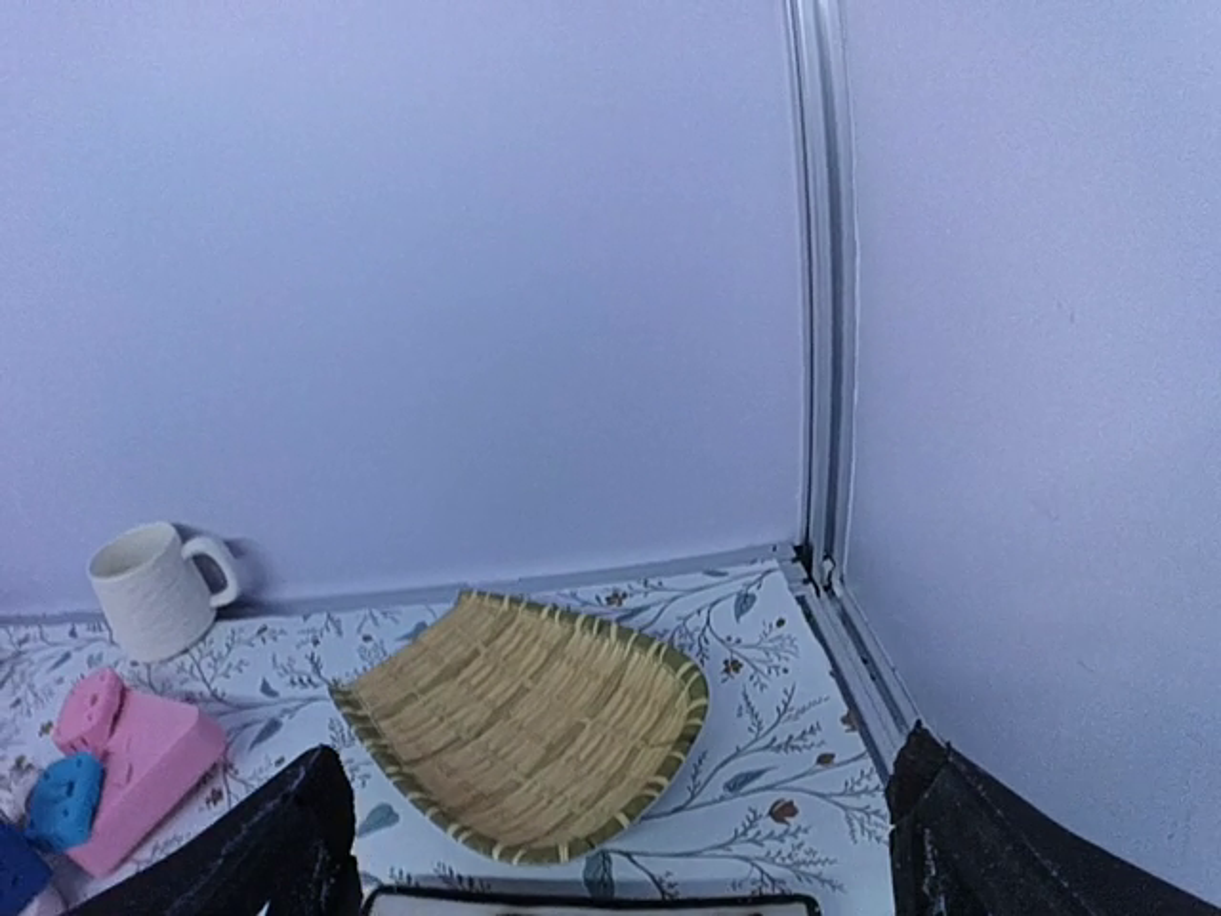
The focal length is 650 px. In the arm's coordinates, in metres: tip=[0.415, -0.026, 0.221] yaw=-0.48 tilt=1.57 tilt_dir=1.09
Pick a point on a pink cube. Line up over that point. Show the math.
Pink cube: at (155, 743)
Spot straight below the gripper: below the image
Offset right in the image: about -0.303 m
Offset up in the image: about 0.138 m
Image right, in the arm's axes = (cos(yaw), sin(yaw)) = (cos(-0.48), sin(-0.48)) = (0.887, -0.462)
Image up, in the arm's axes = (-sin(yaw), cos(yaw)) = (0.462, 0.887)
Move = offset right * image right + offset up * image up = -0.303 * (0.887, -0.462) + 0.138 * (0.462, 0.887) = (-0.205, 0.262) m
Target = tip + move = (0.415, -0.026) + (-0.205, 0.262) = (0.210, 0.236) m
Distance to move = sqrt((-0.205)^2 + 0.262^2) = 0.333 m
Lined up to begin with (within 0.02 m)? 0.333 >= 0.02, so no
